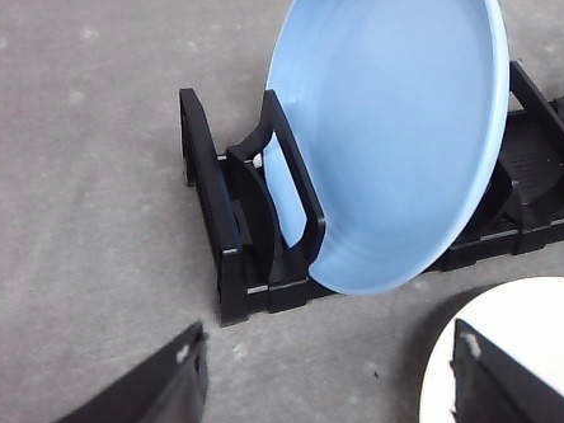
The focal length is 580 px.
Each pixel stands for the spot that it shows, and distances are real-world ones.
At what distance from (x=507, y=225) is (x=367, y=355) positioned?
131 mm

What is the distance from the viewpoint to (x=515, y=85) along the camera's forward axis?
391 millimetres

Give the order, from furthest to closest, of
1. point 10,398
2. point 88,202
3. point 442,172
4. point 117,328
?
point 88,202, point 117,328, point 10,398, point 442,172

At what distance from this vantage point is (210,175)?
31.3cm

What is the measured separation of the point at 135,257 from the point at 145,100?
140 mm

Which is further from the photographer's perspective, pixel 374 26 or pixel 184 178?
pixel 184 178

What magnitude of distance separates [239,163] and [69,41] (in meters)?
0.205

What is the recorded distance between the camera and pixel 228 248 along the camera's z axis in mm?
288

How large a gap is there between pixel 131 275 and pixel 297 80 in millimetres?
165

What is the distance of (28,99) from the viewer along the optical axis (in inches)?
17.37

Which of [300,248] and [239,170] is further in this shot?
[239,170]

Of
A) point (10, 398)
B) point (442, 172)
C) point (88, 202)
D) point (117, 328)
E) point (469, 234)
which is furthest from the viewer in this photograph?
point (88, 202)

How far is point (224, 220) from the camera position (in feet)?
0.975

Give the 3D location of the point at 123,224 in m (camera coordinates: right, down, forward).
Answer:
(-0.102, 0.008, 0.384)

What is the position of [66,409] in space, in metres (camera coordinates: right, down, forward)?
(-0.111, 0.103, 0.314)

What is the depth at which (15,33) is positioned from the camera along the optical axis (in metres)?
0.482

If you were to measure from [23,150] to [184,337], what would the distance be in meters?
0.338

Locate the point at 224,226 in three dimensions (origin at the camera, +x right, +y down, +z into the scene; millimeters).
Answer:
(-29, 8, 295)

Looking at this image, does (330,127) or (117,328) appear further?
(330,127)

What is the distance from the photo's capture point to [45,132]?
424 mm

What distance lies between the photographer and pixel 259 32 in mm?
513

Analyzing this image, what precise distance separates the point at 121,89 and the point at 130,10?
99mm

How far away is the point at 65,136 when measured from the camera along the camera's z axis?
42.3 centimetres
